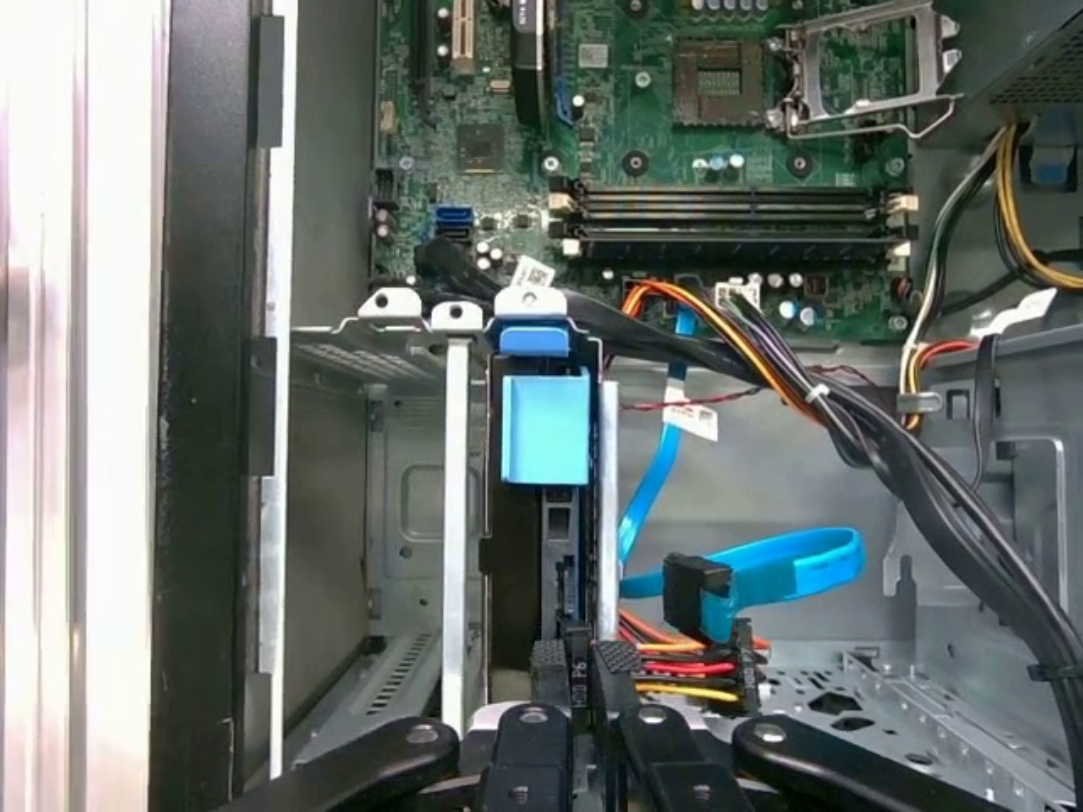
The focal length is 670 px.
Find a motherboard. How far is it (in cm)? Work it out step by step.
Position in the image: (596, 139)
Edge pixels: (376, 170), (907, 170)
Apparent span = 907 - 376 = 531 px
True span: about 24.0 cm
Distance from the camera = focal length * true span / apparent span = 670 * 24.0 / 531 = 30.3 cm
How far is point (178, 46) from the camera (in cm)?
15.0
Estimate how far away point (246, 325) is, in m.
0.149
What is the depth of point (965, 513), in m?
0.215
